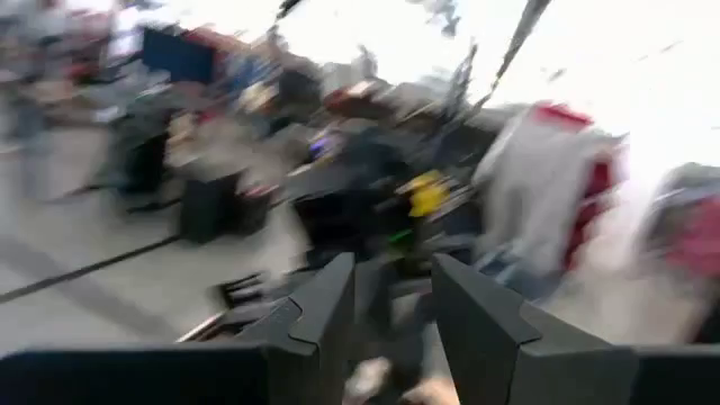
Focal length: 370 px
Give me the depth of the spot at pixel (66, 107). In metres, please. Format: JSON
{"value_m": 3.01}
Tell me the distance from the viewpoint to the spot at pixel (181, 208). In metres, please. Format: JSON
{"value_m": 3.07}
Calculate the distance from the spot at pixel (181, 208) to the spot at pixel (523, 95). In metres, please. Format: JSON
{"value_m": 3.70}
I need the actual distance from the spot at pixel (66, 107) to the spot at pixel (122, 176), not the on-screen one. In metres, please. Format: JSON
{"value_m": 0.69}
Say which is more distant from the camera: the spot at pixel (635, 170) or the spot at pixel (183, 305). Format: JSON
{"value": "spot at pixel (635, 170)"}
